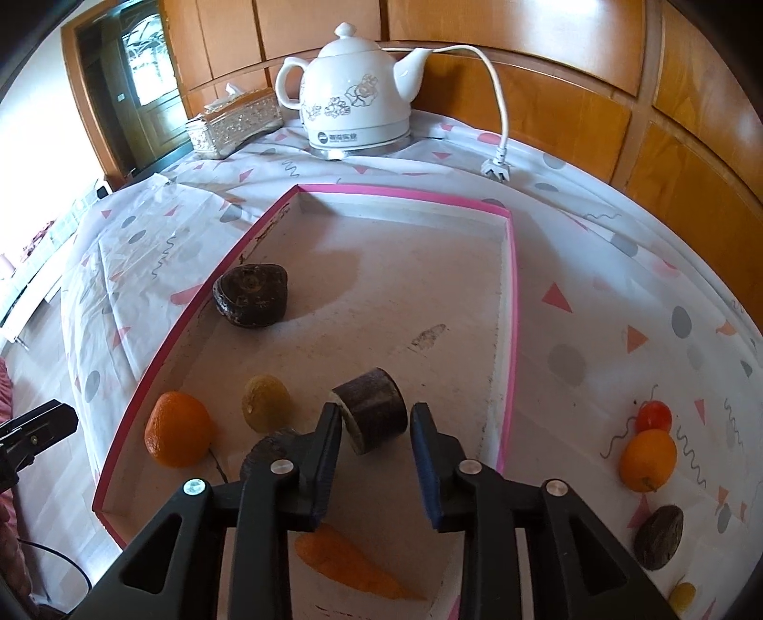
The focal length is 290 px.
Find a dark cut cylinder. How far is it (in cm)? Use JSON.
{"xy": [375, 410], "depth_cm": 11.4}
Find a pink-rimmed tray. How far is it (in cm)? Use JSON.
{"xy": [513, 296], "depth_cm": 14.8}
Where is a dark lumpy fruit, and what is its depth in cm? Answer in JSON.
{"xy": [252, 297], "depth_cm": 16.2}
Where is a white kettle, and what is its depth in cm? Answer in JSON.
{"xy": [355, 96], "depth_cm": 25.9}
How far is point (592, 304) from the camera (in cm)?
18.1
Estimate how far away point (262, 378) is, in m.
0.134
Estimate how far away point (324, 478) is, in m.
0.072
